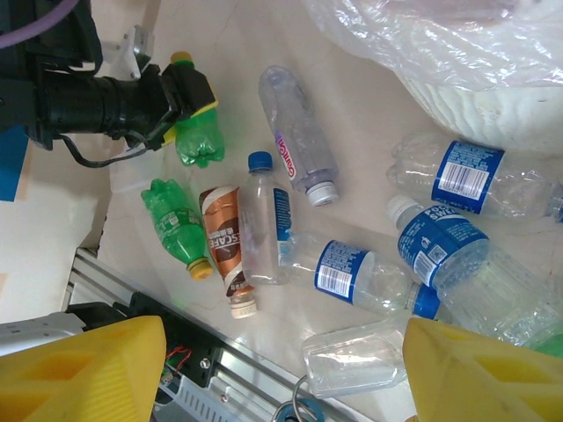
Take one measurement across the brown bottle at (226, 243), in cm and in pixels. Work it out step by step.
Real size ≈ 16.3 cm
Edges: (217, 187), (238, 318)
Apparent size = √((238 − 217)² + (318 − 187)²) = 133 px
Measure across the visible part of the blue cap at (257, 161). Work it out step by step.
Real size ≈ 3.1 cm
Edges: (248, 162), (272, 160)
Apparent size = √((272 − 248)² + (162 − 160)²) = 24 px
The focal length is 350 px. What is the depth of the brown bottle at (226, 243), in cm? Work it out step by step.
Depth = focal length × real size ÷ apparent size = 350 × 16.3 ÷ 133 = 42.9 cm
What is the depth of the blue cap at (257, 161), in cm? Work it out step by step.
Depth = focal length × real size ÷ apparent size = 350 × 3.1 ÷ 24 = 45.2 cm
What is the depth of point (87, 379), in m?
0.06
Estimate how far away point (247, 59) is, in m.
0.51
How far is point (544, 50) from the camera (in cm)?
11.1
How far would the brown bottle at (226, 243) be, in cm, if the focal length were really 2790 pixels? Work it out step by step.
Depth = focal length × real size ÷ apparent size = 2790 × 16.3 ÷ 133 = 341.9 cm
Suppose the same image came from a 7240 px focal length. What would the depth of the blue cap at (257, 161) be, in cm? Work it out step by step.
Depth = focal length × real size ÷ apparent size = 7240 × 3.1 ÷ 24 = 935.2 cm
